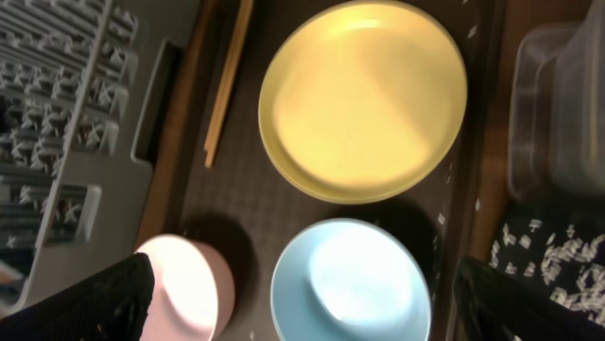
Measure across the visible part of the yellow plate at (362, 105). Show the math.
Physical span: about 18.5 cm
Opposite edges: (259, 102), (465, 102)
Span in pixels = 465 - 259 = 206 px
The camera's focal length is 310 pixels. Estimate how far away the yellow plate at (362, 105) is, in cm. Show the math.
Distance = focal length * physical span / span in pixels = 310 * 18.5 / 206 = 27.8 cm
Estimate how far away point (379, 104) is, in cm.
28.2
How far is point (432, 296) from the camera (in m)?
0.246
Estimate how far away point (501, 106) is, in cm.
24.7
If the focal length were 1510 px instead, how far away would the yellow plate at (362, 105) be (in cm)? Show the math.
Distance = focal length * physical span / span in pixels = 1510 * 18.5 / 206 = 135.6 cm
